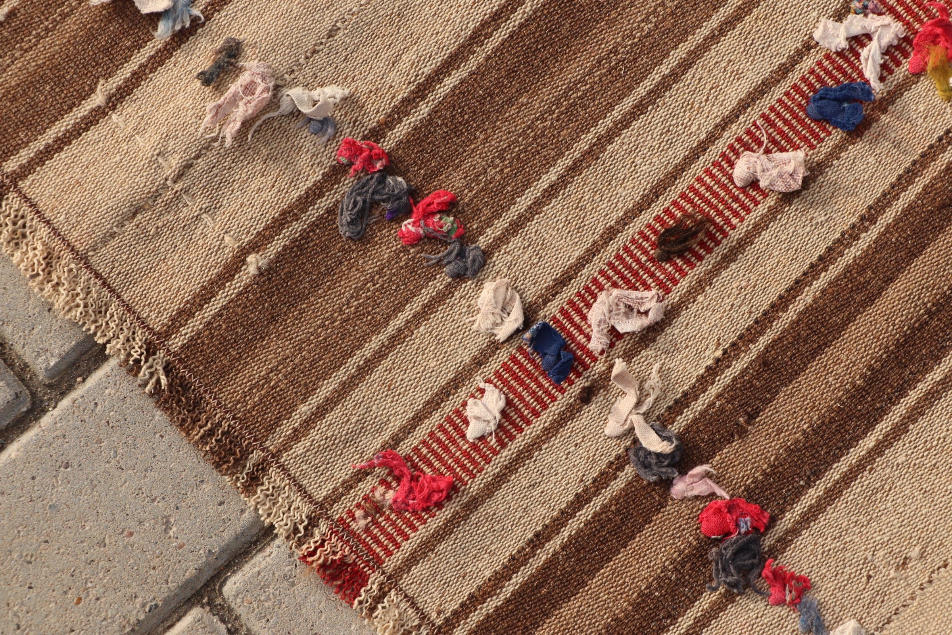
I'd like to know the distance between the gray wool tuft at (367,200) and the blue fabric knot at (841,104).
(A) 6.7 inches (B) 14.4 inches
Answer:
B
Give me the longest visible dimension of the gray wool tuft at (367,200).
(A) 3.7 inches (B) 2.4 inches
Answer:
B
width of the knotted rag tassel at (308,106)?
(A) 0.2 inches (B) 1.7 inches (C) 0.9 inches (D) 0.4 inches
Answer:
B
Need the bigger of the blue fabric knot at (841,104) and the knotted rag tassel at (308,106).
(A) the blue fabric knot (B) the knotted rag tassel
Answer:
B
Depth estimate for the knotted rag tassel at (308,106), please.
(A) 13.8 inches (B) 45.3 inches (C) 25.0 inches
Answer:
C
